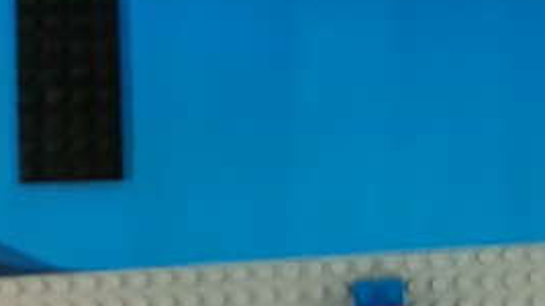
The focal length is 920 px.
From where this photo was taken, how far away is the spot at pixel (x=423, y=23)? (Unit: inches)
11.7 inches
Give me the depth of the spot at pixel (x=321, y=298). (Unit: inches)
11.7 inches
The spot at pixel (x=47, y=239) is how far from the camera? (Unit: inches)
12.2 inches
